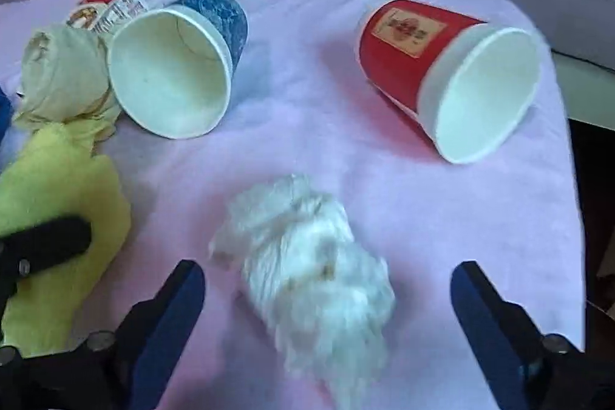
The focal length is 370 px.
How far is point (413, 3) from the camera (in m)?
0.176
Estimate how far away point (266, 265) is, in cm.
10.7
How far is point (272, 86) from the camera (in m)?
0.222
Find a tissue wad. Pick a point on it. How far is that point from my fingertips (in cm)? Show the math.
Where the fingertips would meet: at (328, 268), depth ≈ 12.9 cm
Tissue wad: at (317, 281), depth ≈ 10.3 cm
Ahead = object depth - fingertip depth = 10.3 - 12.9 = -2.6 cm
Right of the fingertips ≈ -0.3 cm
Down from the fingertips ≈ -0.4 cm
Distance = sqrt(ahead^2 + right^2 + down^2) = sqrt((-2.6)^2 + (-0.3)^2 + (-0.4)^2) = 2.6 cm
